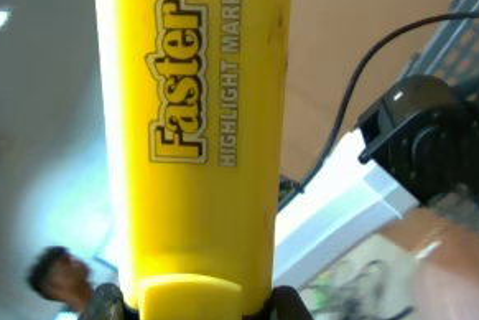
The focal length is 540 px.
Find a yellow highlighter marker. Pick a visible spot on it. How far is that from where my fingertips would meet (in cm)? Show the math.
Where the fingertips would meet: pixel (204, 315), depth ≈ 9.5 cm
Yellow highlighter marker: pixel (190, 71), depth ≈ 6.7 cm
Ahead = object depth - fingertip depth = 6.7 - 9.5 = -2.8 cm
Right of the fingertips ≈ -0.2 cm
Down from the fingertips ≈ -4.1 cm
Distance = sqrt(ahead^2 + right^2 + down^2) = sqrt((-2.8)^2 + (-0.2)^2 + (-4.1)^2) = 5.0 cm
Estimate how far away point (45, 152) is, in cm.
443.8
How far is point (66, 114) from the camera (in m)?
4.37
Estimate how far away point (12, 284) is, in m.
4.71
